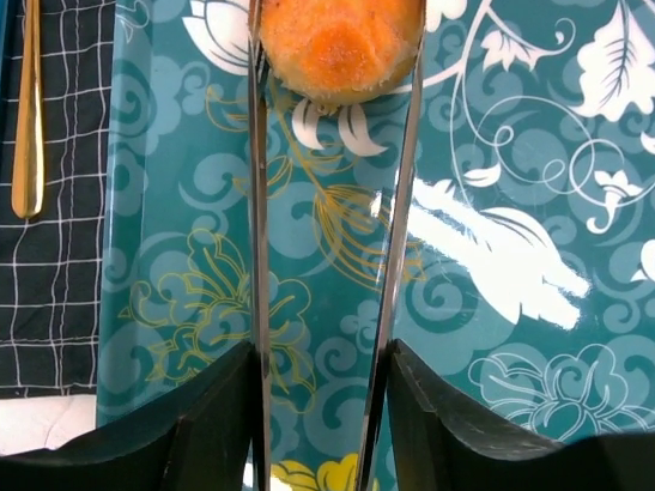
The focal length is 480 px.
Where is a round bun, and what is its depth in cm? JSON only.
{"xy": [343, 52], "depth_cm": 14.7}
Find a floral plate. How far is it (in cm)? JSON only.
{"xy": [561, 292], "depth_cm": 18.0}
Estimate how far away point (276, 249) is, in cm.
18.0
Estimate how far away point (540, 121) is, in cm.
17.9
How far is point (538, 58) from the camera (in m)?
0.178
